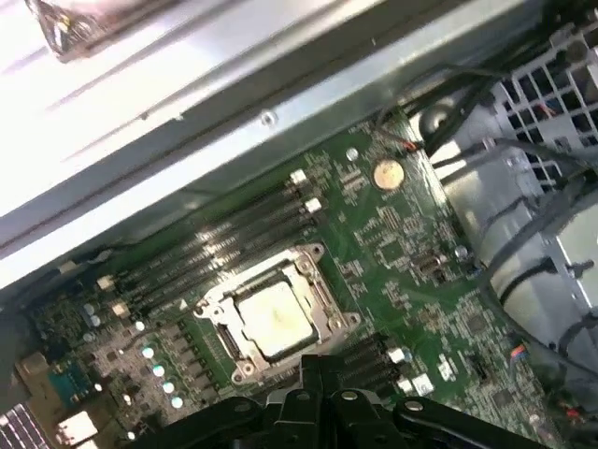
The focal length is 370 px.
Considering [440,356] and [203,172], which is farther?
[440,356]

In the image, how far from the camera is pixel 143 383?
27.2 centimetres

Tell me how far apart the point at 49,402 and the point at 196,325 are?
0.363ft

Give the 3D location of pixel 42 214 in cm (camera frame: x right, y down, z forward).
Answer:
(-7.6, -0.5, 10.9)

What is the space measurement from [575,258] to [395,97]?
0.130 m

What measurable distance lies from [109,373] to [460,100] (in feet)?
1.060

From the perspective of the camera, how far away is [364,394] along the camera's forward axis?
0.381ft

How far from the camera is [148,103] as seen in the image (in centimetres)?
28.1

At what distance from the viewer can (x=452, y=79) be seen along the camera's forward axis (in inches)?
10.37

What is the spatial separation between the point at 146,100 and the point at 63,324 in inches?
7.01

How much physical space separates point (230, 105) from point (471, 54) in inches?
7.61

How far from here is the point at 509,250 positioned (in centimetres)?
20.2

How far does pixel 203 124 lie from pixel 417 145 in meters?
0.168

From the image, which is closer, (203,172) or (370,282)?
(203,172)

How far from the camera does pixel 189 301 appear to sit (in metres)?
0.266

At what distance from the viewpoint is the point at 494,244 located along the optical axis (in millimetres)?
271

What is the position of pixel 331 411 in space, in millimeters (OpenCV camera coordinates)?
(10, 55, 111)

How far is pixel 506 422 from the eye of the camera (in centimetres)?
26.9

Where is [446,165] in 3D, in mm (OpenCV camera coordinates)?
(108, -47, 269)

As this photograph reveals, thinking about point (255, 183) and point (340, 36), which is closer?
point (340, 36)

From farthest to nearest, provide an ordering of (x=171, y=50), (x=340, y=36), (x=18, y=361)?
(x=171, y=50) > (x=18, y=361) > (x=340, y=36)

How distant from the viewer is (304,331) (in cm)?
25.8

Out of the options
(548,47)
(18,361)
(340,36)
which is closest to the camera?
(340,36)
